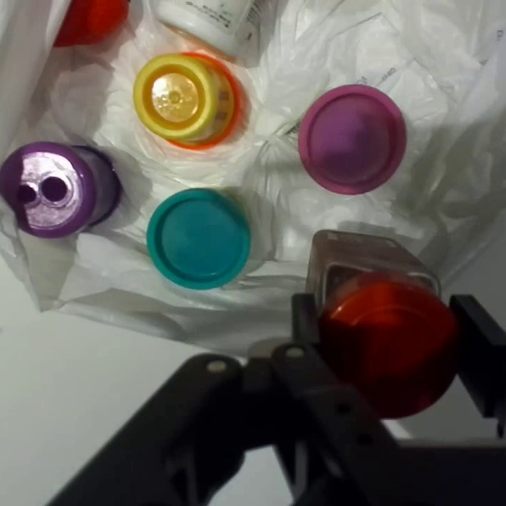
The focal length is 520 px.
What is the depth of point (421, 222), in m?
0.28
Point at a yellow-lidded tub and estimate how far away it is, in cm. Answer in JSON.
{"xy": [176, 97], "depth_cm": 23.5}
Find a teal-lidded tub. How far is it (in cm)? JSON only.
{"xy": [199, 239], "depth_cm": 25.5}
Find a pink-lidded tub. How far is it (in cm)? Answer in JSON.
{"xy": [352, 139], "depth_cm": 24.6}
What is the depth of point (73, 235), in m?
0.27
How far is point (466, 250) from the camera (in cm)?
26.4
